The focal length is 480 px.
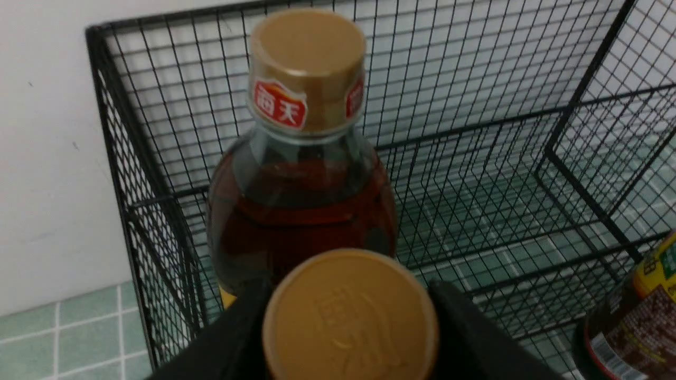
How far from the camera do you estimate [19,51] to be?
0.235 metres

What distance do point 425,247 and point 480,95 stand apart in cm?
14.6

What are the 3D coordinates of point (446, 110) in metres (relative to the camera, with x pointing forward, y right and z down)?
(0.381, 0.084, -0.069)

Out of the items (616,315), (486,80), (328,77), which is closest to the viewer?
(328,77)

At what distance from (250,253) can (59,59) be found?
0.158 metres

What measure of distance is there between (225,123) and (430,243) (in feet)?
0.742

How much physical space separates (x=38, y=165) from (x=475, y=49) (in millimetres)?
296

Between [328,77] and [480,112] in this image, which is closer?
[328,77]

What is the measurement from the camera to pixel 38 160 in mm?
288

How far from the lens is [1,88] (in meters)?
0.246

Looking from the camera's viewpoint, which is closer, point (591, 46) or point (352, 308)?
point (352, 308)

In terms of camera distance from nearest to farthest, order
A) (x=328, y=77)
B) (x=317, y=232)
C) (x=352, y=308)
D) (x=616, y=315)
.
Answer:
1. (x=352, y=308)
2. (x=328, y=77)
3. (x=317, y=232)
4. (x=616, y=315)

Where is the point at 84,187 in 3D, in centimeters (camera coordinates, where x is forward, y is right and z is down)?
(31.7, -16.9, -0.6)

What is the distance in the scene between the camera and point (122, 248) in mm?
382

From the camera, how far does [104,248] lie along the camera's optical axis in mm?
374

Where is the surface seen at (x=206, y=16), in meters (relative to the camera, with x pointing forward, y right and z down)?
(0.255, -0.071, -0.096)

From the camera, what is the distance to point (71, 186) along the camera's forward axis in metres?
0.313

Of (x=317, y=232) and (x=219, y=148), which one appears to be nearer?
(x=317, y=232)

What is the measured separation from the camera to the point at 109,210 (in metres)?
0.343

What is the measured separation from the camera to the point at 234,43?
0.897 ft

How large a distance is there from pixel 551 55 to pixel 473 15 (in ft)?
0.312

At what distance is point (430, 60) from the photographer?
33.4 centimetres

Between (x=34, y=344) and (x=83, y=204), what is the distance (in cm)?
14.5
